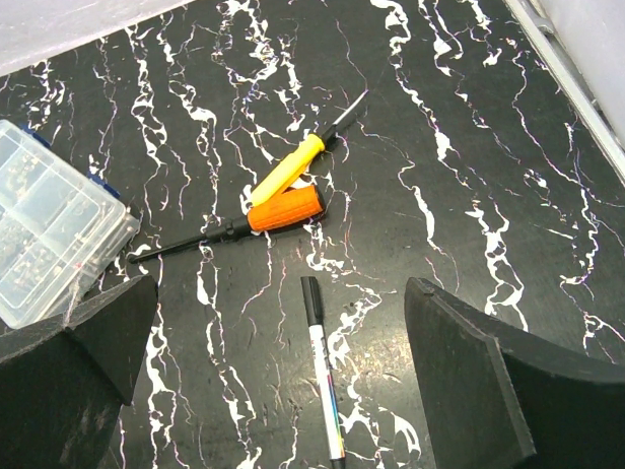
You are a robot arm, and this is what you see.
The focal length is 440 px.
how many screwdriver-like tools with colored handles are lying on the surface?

two of them

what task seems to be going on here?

the gripper looks like it's about to pick up one of the items lying on the dark surface.

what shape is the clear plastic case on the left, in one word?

rectangular

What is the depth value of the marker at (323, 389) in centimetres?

It's 31.8 centimetres away.

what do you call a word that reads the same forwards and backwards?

it's called a palindrome, like 'level'.

